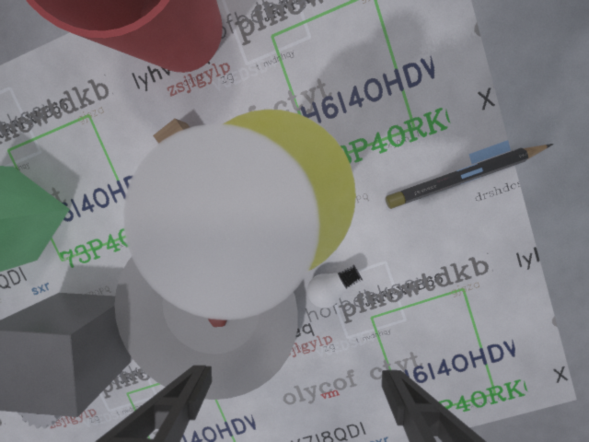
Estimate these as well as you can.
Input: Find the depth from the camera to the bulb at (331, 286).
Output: About 21.4cm
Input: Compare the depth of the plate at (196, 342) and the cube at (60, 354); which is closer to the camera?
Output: The cube
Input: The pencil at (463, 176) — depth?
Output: About 20.8cm
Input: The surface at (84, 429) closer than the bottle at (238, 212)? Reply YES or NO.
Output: NO
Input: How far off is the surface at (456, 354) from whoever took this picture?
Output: About 23.9cm
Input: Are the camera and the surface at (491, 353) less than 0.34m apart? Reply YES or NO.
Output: YES
